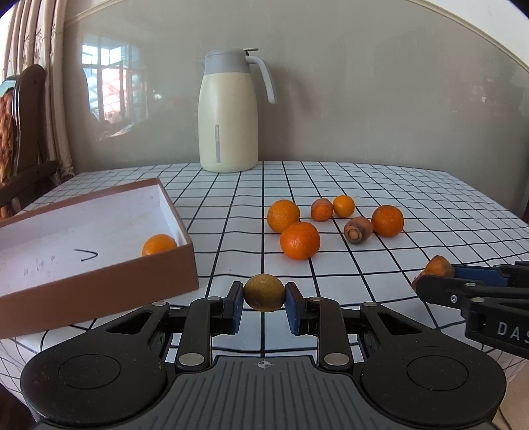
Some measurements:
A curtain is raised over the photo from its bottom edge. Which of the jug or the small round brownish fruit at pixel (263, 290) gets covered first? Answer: the small round brownish fruit
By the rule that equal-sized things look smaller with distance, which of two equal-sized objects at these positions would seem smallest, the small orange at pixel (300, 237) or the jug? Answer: the jug
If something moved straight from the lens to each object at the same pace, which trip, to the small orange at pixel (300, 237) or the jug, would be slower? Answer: the jug
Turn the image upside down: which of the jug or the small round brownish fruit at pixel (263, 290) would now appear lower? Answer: the jug
